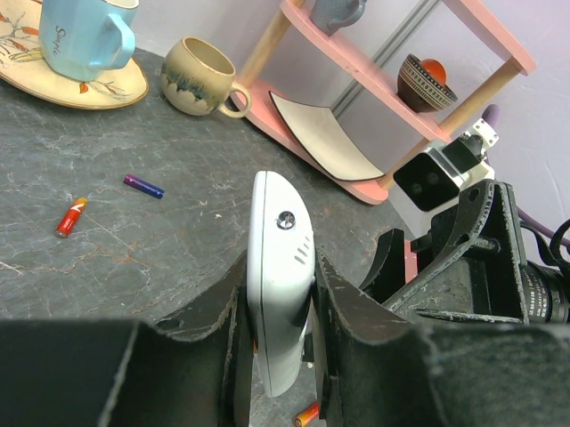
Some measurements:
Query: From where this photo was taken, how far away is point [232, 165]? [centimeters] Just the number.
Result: 52.4
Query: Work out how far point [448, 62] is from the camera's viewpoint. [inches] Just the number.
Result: 30.4
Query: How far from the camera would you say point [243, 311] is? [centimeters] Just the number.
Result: 9.5
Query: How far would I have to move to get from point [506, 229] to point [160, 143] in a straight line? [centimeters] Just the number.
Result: 40.4
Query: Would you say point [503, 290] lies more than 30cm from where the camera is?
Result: No.
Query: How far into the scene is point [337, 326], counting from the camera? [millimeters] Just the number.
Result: 75
